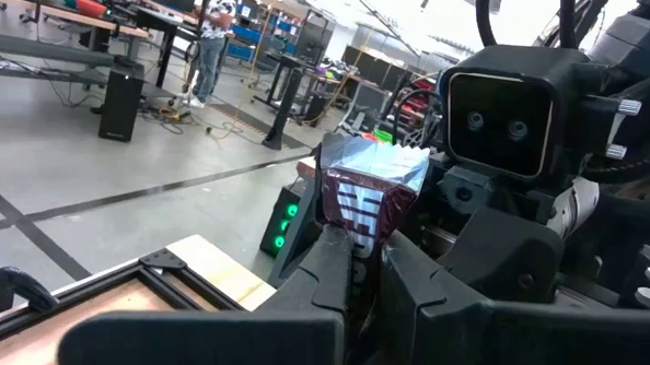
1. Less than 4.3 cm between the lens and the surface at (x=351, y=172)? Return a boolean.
False
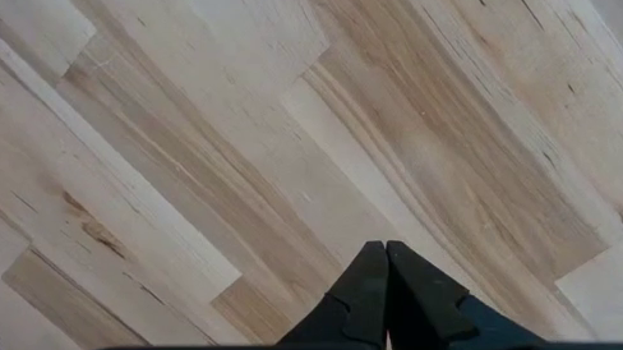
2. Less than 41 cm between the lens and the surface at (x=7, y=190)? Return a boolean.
True
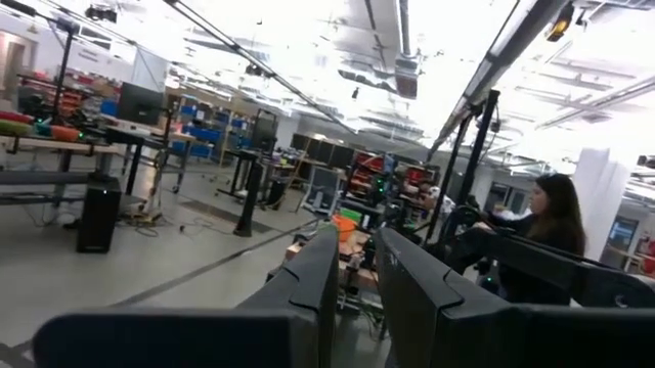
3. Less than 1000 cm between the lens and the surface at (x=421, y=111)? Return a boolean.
True
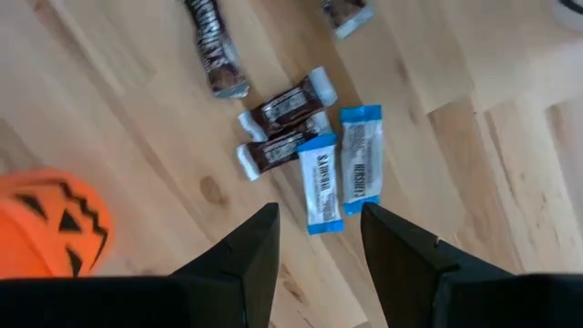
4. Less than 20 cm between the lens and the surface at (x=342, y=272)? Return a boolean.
False
